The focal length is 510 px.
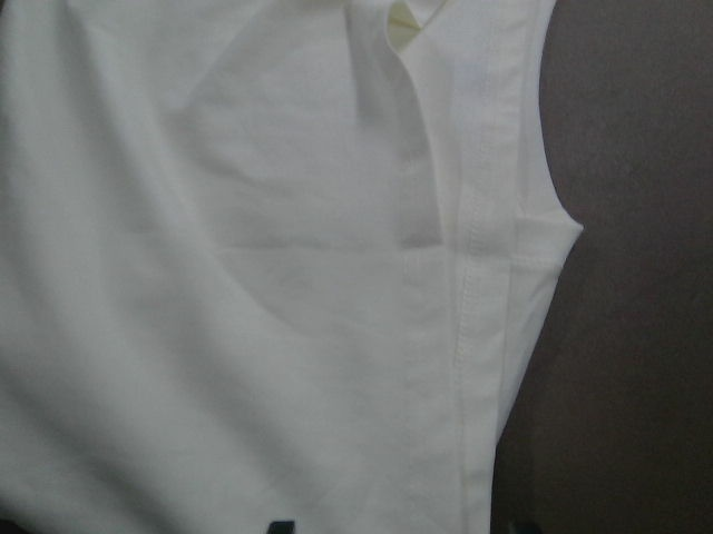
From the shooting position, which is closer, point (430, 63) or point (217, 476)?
point (217, 476)

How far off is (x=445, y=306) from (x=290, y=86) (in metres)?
0.149

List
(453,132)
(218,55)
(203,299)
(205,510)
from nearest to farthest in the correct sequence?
(205,510), (203,299), (453,132), (218,55)

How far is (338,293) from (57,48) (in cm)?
22.9

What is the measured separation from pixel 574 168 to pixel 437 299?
0.096 metres

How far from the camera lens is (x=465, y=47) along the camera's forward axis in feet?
0.912

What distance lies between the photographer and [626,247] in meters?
0.234

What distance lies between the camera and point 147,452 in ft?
0.714

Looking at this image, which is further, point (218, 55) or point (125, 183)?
point (218, 55)

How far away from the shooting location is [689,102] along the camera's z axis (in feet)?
0.844

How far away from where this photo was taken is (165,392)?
22.7 centimetres

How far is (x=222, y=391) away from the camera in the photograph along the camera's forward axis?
0.225 meters

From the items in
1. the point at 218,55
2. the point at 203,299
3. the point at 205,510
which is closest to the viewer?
the point at 205,510

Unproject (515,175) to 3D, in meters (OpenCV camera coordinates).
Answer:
(0.076, -0.044, 0.248)

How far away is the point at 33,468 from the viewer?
0.699ft

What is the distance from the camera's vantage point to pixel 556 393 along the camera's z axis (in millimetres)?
215

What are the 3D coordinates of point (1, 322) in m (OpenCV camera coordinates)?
(-0.162, 0.026, 0.234)

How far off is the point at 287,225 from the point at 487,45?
146 mm

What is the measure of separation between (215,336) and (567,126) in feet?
0.658

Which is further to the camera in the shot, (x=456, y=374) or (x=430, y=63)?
(x=430, y=63)

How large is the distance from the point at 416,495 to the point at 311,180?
0.499 feet

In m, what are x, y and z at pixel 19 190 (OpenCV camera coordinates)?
(-0.176, -0.039, 0.267)

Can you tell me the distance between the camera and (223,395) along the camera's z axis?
22.5 cm
